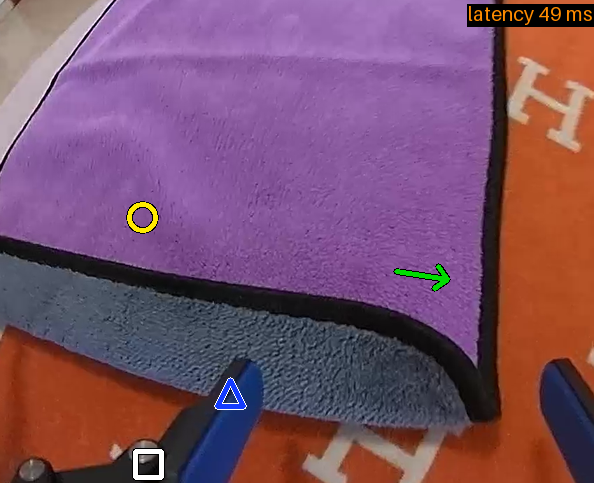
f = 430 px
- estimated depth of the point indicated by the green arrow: 15.2 centimetres.
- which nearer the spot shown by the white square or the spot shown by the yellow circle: The spot shown by the white square.
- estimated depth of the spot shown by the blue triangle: 10.1 centimetres.
